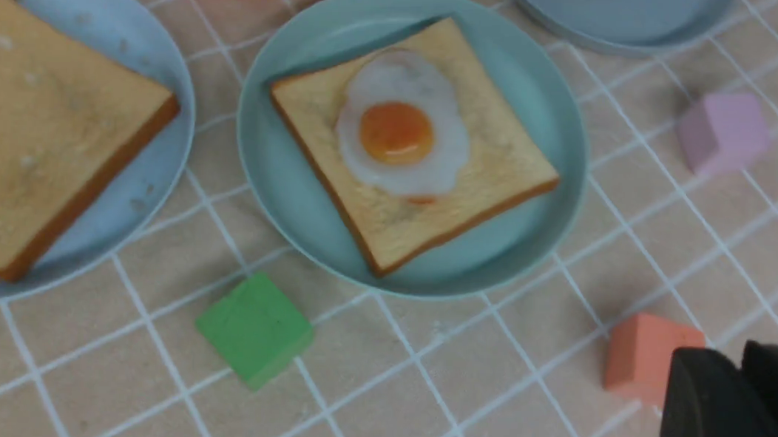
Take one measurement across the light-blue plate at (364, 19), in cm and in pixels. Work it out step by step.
True size ≈ 18.9 cm
Opposite edges: (239, 107), (585, 176)
Size in pixels = sqrt((585 - 239)^2 + (176 - 107)^2) = 353 px
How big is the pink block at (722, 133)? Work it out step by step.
True size ≈ 5.0 cm
Opposite edges: (711, 95), (734, 170)
Size in pixels = sqrt((734 - 711)^2 + (170 - 95)^2) = 78 px
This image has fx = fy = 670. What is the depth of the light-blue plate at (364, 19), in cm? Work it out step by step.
Distance from the camera = focal length * true size / size in pixels = 670 * 18.9 / 353 = 35.9 cm
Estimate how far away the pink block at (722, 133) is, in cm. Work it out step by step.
Distance from the camera = focal length * true size / size in pixels = 670 * 5.0 / 78 = 42.9 cm
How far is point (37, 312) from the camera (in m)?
0.304
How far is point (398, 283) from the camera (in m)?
0.343
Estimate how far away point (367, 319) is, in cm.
33.6
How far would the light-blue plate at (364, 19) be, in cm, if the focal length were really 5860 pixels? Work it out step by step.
Distance from the camera = focal length * true size / size in pixels = 5860 * 18.9 / 353 = 313.8 cm
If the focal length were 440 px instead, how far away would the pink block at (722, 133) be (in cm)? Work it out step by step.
Distance from the camera = focal length * true size / size in pixels = 440 * 5.0 / 78 = 28.2 cm
